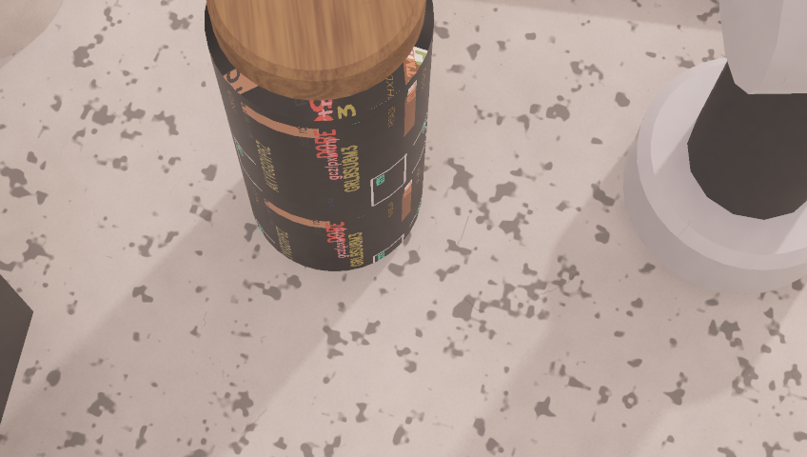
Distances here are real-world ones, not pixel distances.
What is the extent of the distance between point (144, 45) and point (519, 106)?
14.2 centimetres

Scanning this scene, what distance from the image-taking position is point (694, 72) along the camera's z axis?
45.5 cm

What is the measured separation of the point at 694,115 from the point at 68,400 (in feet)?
0.765

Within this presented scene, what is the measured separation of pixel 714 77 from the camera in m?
0.453

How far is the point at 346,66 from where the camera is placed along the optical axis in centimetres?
32.4

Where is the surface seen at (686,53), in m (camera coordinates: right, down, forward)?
(0.106, -0.065, 0.495)

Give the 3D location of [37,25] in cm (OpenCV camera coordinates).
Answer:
(-13.5, -7.5, 48.9)

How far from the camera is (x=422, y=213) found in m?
0.472

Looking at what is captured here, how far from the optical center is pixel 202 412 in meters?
0.447

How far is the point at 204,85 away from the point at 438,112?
0.087m

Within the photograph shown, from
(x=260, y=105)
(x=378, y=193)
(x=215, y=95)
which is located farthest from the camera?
(x=215, y=95)

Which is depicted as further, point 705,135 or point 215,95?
point 215,95

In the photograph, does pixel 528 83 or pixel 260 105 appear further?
pixel 528 83

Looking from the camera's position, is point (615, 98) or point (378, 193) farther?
point (615, 98)

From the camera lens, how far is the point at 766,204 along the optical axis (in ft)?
1.390

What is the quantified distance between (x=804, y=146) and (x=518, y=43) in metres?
0.144

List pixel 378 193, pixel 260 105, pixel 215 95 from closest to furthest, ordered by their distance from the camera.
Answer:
pixel 260 105, pixel 378 193, pixel 215 95

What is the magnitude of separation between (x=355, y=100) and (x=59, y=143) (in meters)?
0.180

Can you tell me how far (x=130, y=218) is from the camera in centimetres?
47.1

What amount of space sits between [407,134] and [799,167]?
0.388 feet

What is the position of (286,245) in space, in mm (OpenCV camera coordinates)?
(-39, 6, 445)

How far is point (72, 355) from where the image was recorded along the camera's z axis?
0.453 m

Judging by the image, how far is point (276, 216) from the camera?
16.64 inches
